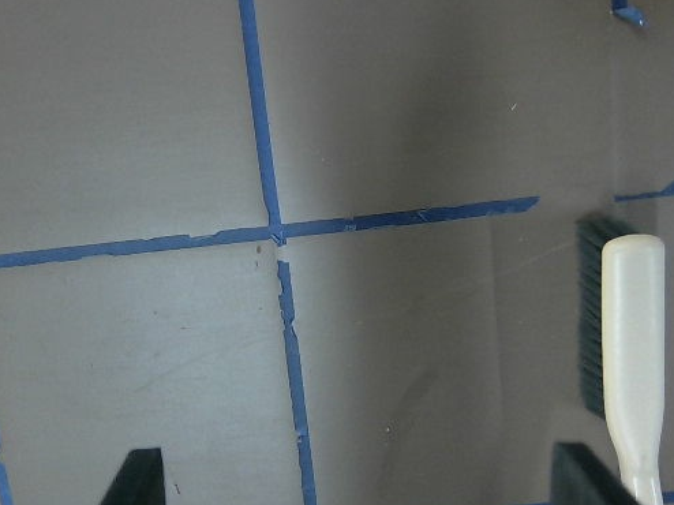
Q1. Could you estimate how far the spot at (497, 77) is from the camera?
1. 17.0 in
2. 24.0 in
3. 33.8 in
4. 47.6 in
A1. 1.

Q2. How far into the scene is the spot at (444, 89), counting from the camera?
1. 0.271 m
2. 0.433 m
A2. 2.

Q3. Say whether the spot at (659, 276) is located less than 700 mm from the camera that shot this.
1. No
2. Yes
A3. 2.

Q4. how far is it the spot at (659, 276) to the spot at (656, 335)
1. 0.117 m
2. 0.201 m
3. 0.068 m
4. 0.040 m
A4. 4.

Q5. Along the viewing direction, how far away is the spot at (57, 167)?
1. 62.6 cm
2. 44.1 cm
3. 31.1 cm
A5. 2.

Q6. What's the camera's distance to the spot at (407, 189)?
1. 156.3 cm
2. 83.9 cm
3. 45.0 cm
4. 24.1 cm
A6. 3.

